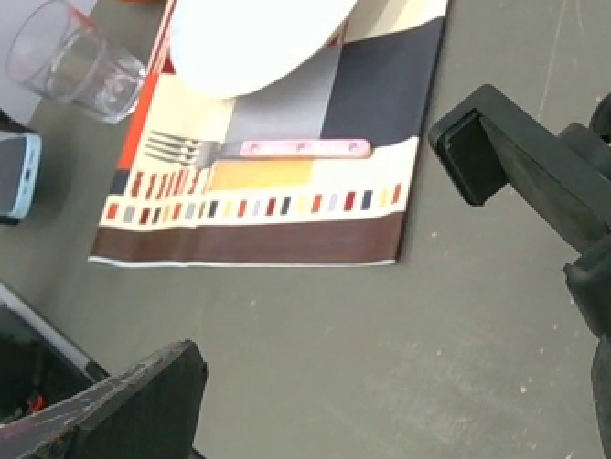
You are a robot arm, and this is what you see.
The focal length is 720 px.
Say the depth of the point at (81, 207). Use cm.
68.4 centimeters.
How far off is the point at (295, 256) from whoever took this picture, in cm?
49.1 centimeters.
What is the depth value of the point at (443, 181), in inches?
17.2 inches.
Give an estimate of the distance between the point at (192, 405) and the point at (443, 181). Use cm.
31.6 centimeters.
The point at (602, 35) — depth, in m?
0.402 meters.
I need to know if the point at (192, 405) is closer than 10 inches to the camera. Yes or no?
Yes.
